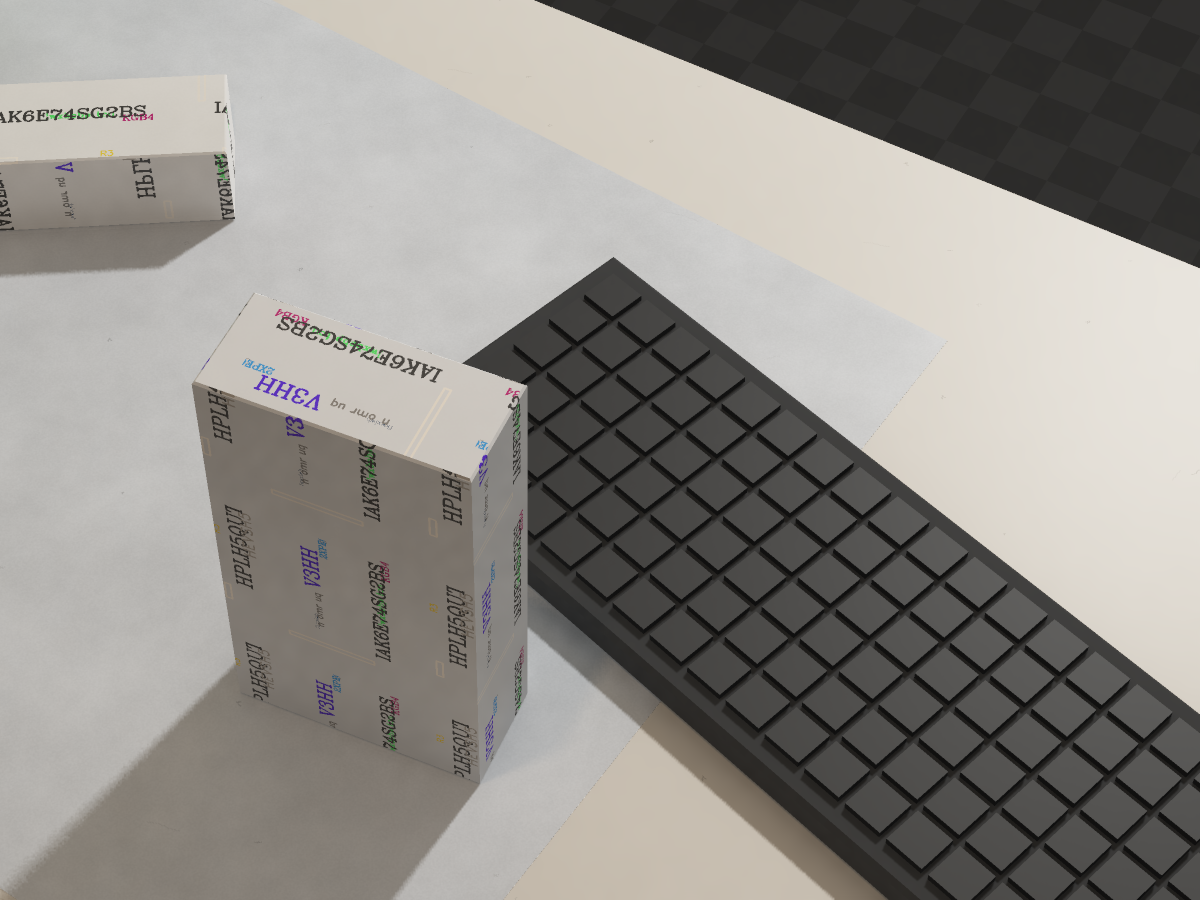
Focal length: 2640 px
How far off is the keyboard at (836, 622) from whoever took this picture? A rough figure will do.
945 mm.

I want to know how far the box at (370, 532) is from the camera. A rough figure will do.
827 mm.

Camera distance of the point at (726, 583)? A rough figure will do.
959 mm.

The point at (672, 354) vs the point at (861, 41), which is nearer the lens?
The point at (672, 354).

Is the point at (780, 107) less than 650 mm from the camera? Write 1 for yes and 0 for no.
0

